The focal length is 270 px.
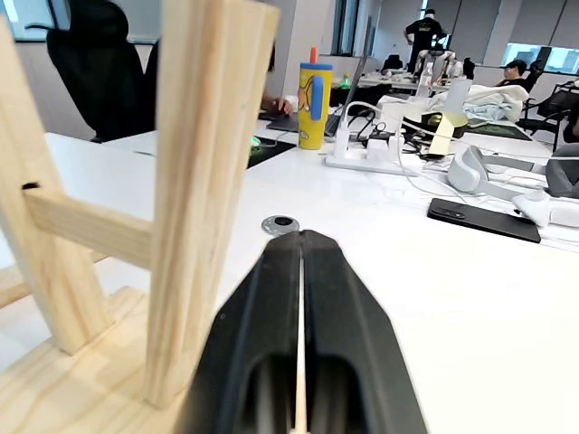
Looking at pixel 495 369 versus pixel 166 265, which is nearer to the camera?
pixel 166 265

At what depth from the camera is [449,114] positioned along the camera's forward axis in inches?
34.42

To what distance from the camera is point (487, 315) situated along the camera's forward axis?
256mm

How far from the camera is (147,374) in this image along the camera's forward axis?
15.1 centimetres

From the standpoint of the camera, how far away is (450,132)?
796 mm

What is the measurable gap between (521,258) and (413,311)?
184 millimetres

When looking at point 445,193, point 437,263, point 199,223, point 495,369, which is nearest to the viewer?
point 199,223

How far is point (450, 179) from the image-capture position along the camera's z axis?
0.541 meters

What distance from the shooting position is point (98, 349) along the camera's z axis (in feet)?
0.652

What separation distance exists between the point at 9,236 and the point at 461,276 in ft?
1.216

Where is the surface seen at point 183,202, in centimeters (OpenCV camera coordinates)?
(-3.8, -1.0, 9.6)

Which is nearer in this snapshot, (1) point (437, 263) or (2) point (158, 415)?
(2) point (158, 415)

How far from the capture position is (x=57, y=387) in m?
0.175

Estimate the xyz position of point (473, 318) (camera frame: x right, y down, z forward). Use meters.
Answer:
(0.165, 0.081, 0.253)

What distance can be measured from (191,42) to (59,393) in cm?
21.9

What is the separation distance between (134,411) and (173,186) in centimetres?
15.3

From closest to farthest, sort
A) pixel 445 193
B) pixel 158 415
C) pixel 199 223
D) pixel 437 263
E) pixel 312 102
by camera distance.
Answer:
pixel 199 223 → pixel 158 415 → pixel 437 263 → pixel 445 193 → pixel 312 102

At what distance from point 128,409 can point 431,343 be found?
0.225 m

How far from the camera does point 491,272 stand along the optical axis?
0.307m

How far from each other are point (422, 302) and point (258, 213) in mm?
235

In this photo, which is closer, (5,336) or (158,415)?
(158,415)

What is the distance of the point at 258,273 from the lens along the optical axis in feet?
0.234

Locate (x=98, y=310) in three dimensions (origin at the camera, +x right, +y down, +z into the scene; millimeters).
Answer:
(-142, 58, 200)
